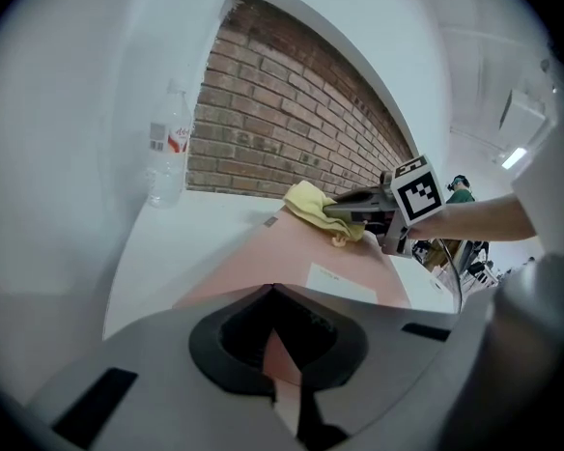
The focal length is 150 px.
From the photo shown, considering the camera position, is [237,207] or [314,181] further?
[314,181]

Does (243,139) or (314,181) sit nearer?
(243,139)

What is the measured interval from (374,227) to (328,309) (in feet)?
0.727

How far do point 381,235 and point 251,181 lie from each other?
1.719 ft

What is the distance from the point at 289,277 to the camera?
0.144 metres

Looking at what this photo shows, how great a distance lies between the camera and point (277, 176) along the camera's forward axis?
0.652 m

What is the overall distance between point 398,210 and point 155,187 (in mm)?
393

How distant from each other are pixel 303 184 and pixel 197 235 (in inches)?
8.11

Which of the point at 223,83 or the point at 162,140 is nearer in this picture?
the point at 162,140

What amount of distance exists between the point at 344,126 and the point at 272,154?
453 mm

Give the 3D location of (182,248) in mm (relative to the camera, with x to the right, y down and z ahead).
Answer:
(-140, 35, 179)

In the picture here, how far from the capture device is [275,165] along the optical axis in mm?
614

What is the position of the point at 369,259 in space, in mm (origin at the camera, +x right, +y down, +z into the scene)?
(139, 55, 215)

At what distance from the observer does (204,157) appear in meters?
0.448

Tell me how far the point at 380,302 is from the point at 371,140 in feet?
3.532

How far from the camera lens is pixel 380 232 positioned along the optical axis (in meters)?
0.231

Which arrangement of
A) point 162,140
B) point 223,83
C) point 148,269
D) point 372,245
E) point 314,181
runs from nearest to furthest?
point 148,269
point 162,140
point 372,245
point 223,83
point 314,181

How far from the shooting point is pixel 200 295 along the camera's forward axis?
10.5 centimetres

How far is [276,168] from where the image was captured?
2.047 ft

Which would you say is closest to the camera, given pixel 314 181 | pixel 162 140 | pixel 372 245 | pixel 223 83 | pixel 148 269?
pixel 148 269

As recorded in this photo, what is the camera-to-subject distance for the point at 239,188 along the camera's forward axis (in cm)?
59.1

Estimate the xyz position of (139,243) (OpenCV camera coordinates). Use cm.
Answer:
(-19.6, 2.9, 14.9)

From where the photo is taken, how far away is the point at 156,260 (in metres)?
0.146
